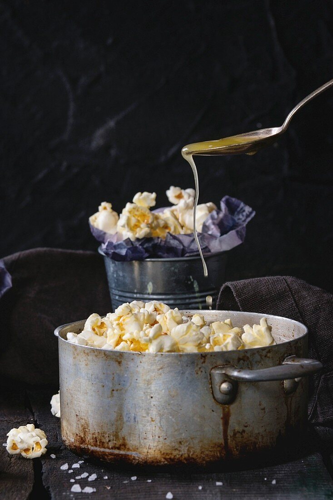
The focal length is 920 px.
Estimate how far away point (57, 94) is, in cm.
110.5
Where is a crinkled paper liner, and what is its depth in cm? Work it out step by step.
Pixel: (184, 245)
Opposite edges: (104, 253), (254, 214)
Size in the image = √((254 - 104)² + (253 - 214)²) = 155 px
True size ≈ 14.5 cm
Distance from the camera = focal length · true size / size in the image = 920 · 14.5 / 155 = 86.1 cm
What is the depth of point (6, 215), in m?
1.119
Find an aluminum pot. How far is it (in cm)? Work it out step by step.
Pixel: (185, 398)
Opposite edges: (61, 408), (307, 386)
Size in the image = √((307 - 61)² + (408 - 386)²) = 247 px
True size ≈ 16.1 cm
Distance from the camera = focal length · true size / size in the image = 920 · 16.1 / 247 = 60.0 cm
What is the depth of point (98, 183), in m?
1.120
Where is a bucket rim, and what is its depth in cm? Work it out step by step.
Pixel: (167, 258)
Opposite edges: (98, 253), (227, 251)
Size in the image = √((227 - 98)² + (253 - 251)²) = 129 px
True size ≈ 11.8 cm
Distance from the camera = focal length · true size / size in the image = 920 · 11.8 / 129 = 84.2 cm
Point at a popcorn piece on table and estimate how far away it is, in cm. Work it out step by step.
Pixel: (27, 441)
Opposite edges: (7, 440), (47, 443)
Size in the image = √((47 - 7)² + (443 - 440)²) = 40 px
True size ≈ 2.9 cm
Distance from the camera = focal length · true size / size in the image = 920 · 2.9 / 40 = 66.7 cm
